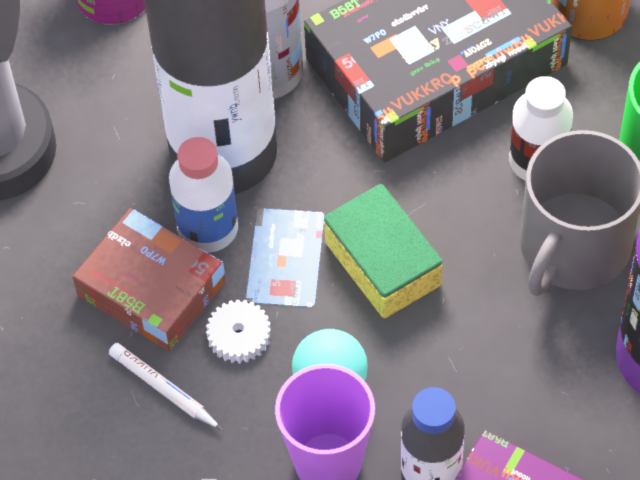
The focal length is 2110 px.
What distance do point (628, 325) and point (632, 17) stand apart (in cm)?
34.1

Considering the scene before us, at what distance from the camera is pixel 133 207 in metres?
1.697

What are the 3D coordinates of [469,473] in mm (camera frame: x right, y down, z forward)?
(109, 170, 1532)

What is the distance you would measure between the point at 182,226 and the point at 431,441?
0.293 metres

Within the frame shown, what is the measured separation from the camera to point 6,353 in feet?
5.358

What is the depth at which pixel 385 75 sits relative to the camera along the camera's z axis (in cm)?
168.8

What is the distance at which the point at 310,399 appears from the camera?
1.544 meters

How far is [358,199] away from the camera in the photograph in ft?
5.407

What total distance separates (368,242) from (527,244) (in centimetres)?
12.4

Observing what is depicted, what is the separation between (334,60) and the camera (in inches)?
66.83

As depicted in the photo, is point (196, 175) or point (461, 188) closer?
point (196, 175)

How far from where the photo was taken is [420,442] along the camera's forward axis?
4.887 ft

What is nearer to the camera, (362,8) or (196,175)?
(196,175)

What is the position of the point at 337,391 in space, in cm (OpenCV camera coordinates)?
(1.3, 11.0, 153.7)

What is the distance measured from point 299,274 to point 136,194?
15.3 centimetres

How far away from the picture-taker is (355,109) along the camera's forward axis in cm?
171.0

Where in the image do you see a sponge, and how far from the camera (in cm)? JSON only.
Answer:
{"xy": [383, 250], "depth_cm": 162.4}

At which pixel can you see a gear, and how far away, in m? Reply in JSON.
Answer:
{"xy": [243, 340], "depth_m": 1.619}
